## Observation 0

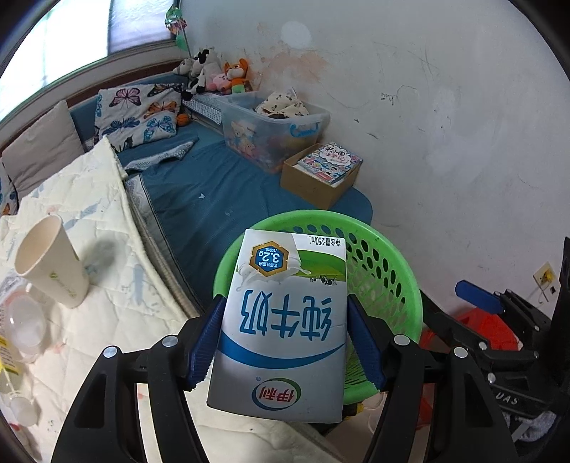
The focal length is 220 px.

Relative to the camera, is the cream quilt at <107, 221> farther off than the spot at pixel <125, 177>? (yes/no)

no

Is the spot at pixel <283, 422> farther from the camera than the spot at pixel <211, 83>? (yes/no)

no

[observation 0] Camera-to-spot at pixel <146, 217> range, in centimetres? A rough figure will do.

roughly 64cm

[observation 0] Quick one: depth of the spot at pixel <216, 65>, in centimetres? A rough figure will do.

roughly 101cm

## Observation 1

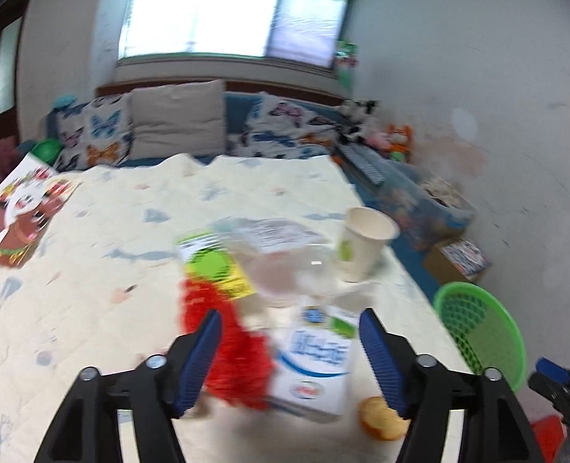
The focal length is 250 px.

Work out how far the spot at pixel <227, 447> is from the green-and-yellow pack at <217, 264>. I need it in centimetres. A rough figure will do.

roughly 17cm

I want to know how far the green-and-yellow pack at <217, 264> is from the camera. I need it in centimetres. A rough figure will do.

roughly 25cm

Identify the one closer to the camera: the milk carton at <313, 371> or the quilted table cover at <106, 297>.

the milk carton

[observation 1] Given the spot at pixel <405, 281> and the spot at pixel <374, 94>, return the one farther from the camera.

the spot at pixel <374, 94>

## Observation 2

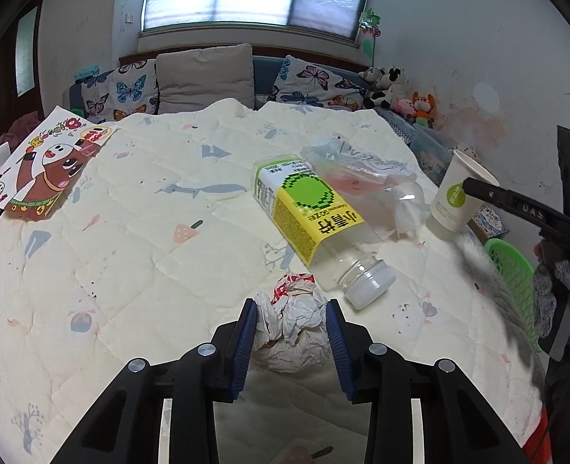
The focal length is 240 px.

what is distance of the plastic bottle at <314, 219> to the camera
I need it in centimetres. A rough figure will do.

roughly 18cm

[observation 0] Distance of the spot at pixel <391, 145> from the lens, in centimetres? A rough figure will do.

roughly 68cm

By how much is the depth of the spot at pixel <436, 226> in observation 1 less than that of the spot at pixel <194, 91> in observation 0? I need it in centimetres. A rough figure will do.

18cm

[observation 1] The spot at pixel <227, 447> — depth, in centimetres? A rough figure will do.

roughly 14cm

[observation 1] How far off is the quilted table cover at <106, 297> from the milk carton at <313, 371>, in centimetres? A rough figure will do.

roughly 24cm

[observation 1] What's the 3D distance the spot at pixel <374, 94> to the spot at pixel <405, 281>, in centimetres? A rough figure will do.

roughly 170cm

